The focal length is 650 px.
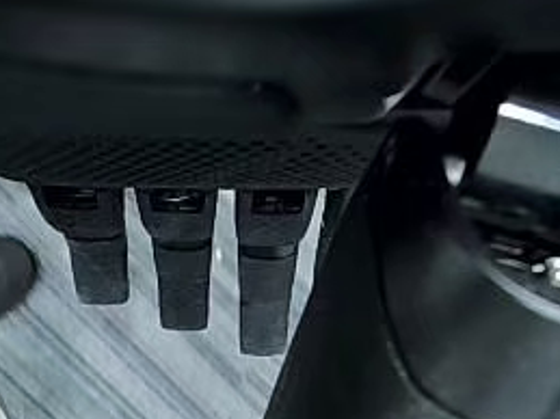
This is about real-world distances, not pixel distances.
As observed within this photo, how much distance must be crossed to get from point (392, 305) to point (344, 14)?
0.078 ft

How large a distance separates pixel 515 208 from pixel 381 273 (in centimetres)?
1.3

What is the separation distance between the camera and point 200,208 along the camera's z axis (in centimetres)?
13.8

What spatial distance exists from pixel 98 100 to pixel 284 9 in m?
0.022

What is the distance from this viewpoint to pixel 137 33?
0.053 metres

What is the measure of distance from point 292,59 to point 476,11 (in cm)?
1.5

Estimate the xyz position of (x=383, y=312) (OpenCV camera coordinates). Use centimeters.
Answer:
(0.9, 0.9, 5.7)

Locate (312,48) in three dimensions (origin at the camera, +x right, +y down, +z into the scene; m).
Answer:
(0.003, -0.013, 0.056)

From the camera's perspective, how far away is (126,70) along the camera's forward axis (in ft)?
0.187

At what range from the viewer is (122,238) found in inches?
6.03

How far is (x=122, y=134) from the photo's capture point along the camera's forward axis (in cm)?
7.4

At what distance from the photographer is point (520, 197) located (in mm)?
58

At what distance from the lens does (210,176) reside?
89mm

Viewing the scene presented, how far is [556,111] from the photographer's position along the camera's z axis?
5.5 cm

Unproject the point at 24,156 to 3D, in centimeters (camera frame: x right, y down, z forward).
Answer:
(-3.3, -0.7, 8.3)

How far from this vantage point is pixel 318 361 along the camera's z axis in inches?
2.54
